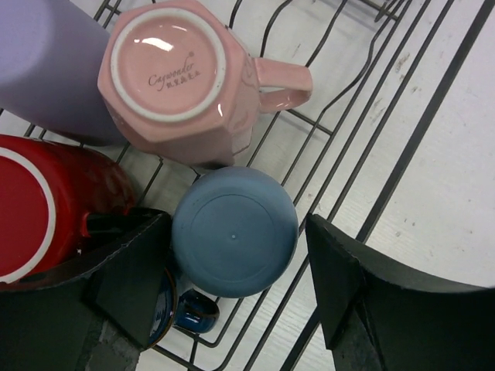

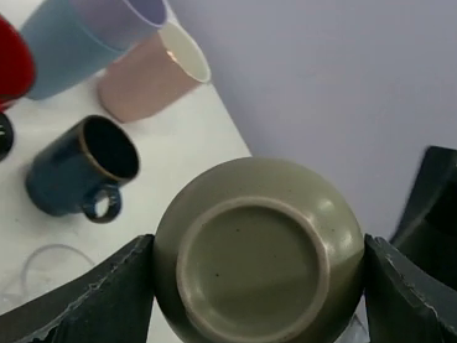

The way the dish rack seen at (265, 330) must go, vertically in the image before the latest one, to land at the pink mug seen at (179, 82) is up.
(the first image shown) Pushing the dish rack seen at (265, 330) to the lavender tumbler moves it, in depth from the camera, closer
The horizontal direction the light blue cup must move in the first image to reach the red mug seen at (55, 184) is left.
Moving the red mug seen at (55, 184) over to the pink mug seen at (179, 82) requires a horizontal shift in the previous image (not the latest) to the right.
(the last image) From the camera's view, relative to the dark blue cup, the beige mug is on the right.
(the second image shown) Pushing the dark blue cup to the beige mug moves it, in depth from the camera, closer
